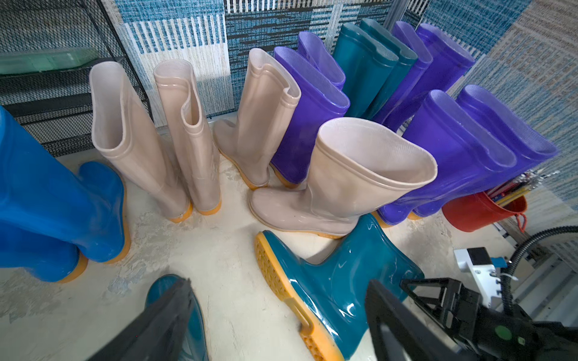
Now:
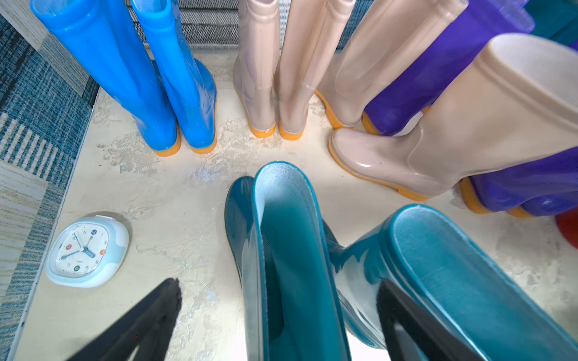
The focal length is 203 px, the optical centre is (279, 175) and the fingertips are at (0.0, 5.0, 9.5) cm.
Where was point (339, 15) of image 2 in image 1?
[192, 134]
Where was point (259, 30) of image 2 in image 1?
[118, 163]
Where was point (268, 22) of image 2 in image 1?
[123, 157]
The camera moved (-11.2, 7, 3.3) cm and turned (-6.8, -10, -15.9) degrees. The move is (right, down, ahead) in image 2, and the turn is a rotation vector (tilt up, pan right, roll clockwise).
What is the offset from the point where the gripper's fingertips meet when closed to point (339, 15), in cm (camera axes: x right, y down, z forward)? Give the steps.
Same point in image 1: (192, 134)
Lens distortion: small
Corrected for the turn = (192, 134) rotated by (6.8, 10, 15.9) degrees = (246, 94)
Shift in x = 246 - 339 = -93 px
Pixels from centre = 246 - 279 = -33 px
Depth = (focal length * move right - pixels from centre * move ahead) / shift = (203 * (-11.2) - (-33) * 3.3) / (-93) = (-2273.6 - (-108.9)) / (-93) = -2164.7 / (-93) = 23.3 cm
Right of the camera: about 6.9 cm
Down from the camera: about -17.3 cm
From the fingertips = (right, down, depth) - fingertips = (6.9, -17.3, 23.3) - (0.0, 5.0, 9.5) = (6.9, -22.3, 13.8) cm
Would closing now pinch that exact spot? no
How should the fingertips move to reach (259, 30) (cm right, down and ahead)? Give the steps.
Same point in image 1: (118, 163)
Lens distortion: small
Corrected for the turn = (118, 163) rotated by (6.8, 10, 15.9) degrees = (177, 106)
Shift in x = 177 - 259 = -82 px
Pixels from centre = 177 - 279 = -102 px
Depth = (focal length * move right - pixels from centre * move ahead) / shift = (203 * (-11.2) - (-102) * 3.3) / (-82) = (-2273.6 - (-336.6)) / (-82) = -1937 / (-82) = 23.6 cm
Right of the camera: about -2.3 cm
Down from the camera: about -15.9 cm
From the fingertips = (right, down, depth) - fingertips = (-2.3, -15.9, 23.6) - (0.0, 5.0, 9.5) = (-2.3, -20.9, 14.1) cm
Would closing now pinch that exact spot? no
